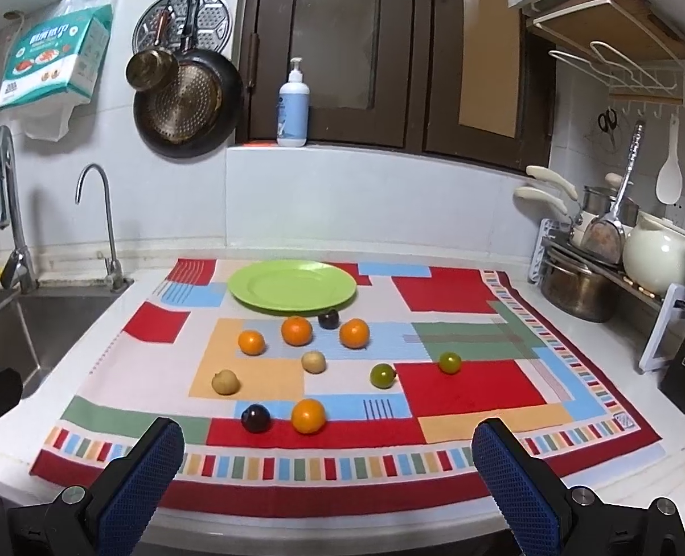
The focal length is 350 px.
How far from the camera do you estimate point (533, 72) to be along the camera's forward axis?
675 millimetres

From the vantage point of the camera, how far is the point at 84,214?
624 millimetres

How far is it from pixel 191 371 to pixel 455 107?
2.425ft

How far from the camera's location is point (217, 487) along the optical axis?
0.233 m

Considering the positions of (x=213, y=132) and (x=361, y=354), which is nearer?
(x=361, y=354)

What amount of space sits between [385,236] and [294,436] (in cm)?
51.1

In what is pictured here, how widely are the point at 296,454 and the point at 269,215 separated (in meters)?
0.508

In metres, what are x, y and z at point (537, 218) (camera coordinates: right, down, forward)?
(0.472, -0.154, 0.753)

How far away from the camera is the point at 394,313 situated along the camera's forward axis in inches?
22.18

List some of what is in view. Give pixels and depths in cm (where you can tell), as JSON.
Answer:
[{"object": "empty green plate", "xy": [293, 286], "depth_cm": 62.0}, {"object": "white kettle", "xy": [659, 260]}, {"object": "patchwork cloth", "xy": [466, 391], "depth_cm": 38.4}]

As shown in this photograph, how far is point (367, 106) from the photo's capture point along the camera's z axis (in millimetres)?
704

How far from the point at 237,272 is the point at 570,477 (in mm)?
596

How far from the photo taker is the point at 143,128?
557mm

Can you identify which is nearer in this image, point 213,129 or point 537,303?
point 213,129

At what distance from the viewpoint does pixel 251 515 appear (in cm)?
21.4

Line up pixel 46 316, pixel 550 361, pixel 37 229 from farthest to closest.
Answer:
pixel 37 229 > pixel 46 316 > pixel 550 361

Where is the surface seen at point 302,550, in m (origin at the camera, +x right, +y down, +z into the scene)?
(-0.029, 0.202, 0.203)

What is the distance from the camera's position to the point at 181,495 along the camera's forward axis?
0.219 meters
